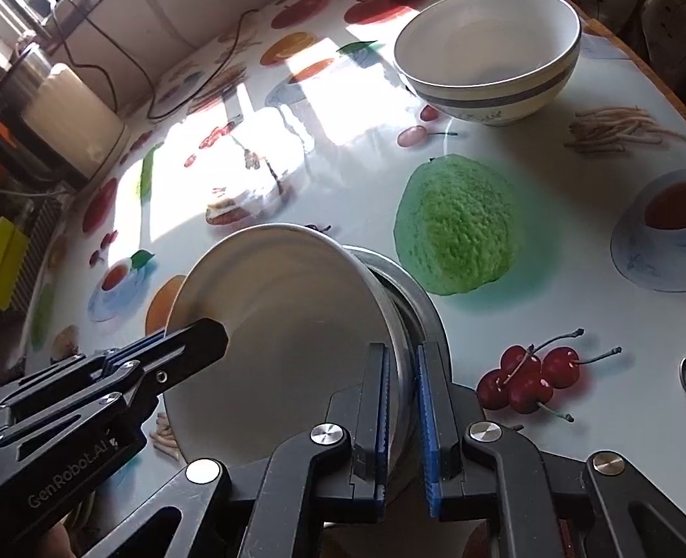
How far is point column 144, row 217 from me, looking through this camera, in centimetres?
38.3 centimetres or so.
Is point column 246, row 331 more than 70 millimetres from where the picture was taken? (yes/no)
yes
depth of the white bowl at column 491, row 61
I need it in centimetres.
It's 22.0 centimetres away.
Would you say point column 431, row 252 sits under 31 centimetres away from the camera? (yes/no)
yes
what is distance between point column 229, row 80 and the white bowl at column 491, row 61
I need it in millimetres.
Estimated: 342 millimetres.
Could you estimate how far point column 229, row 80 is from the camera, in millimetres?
I'd estimate 440 millimetres.
